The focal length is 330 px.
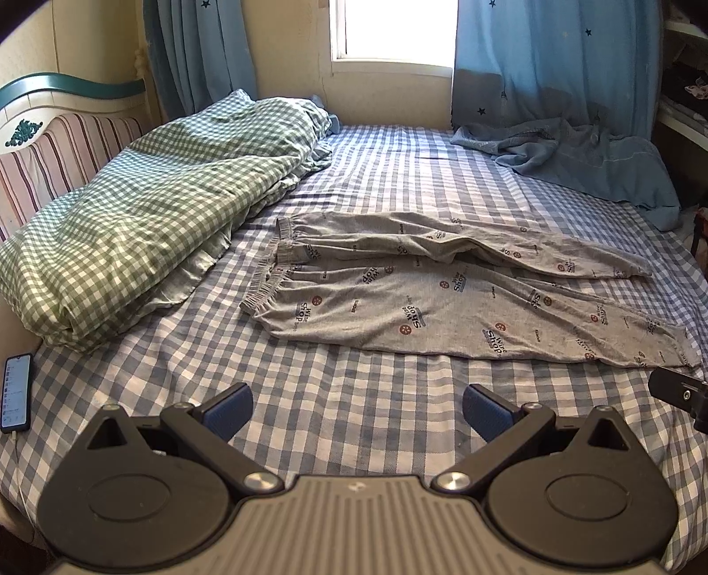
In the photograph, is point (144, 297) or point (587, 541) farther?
point (144, 297)

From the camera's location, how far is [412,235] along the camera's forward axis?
556 mm

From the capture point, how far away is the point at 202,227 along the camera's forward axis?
0.531 meters

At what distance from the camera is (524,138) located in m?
0.953

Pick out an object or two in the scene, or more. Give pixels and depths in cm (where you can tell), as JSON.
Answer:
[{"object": "phone", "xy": [17, 392]}, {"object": "green checked duvet", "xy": [146, 212], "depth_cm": 52.7}, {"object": "blue blanket", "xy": [575, 159], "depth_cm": 91.3}, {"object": "striped headboard", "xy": [53, 155]}]

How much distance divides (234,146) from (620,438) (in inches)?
34.86

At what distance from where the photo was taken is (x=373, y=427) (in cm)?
35.8

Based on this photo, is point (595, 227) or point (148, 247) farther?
point (595, 227)

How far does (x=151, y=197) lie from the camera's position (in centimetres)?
54.9

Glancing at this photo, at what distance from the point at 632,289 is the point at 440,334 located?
0.484 m

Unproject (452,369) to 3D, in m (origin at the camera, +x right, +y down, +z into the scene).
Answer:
(0.123, 0.082, 0.409)

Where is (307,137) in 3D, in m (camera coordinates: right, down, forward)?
(-0.134, -0.451, 0.782)

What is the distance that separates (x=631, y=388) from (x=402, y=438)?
37.2 centimetres

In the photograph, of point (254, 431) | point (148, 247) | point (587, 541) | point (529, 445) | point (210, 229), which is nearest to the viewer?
point (587, 541)

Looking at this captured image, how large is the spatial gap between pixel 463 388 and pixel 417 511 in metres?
0.364

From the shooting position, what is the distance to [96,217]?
463mm

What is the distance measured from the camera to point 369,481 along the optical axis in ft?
0.198

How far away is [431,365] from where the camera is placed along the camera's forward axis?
0.420 metres
